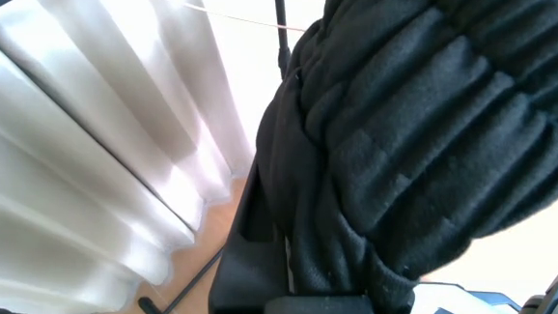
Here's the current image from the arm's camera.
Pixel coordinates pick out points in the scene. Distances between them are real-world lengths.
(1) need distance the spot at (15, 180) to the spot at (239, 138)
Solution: 31 inches.
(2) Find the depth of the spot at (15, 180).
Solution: 26 inches.
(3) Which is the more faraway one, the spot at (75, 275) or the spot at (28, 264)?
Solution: The spot at (75, 275).
